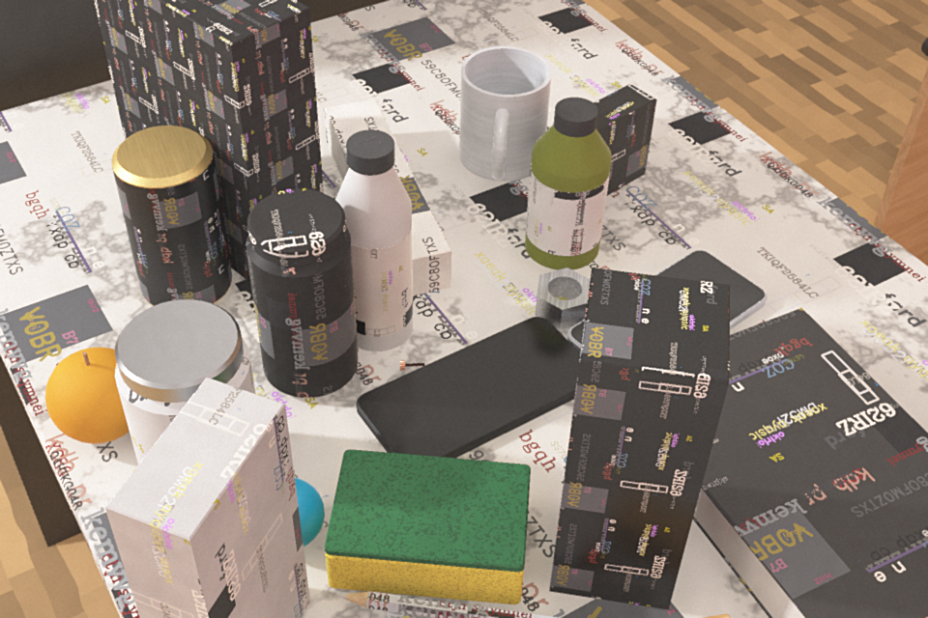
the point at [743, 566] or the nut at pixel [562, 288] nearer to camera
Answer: point at [743, 566]
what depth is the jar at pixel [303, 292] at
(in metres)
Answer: 0.720
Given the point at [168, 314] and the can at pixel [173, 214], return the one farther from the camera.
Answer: can at pixel [173, 214]
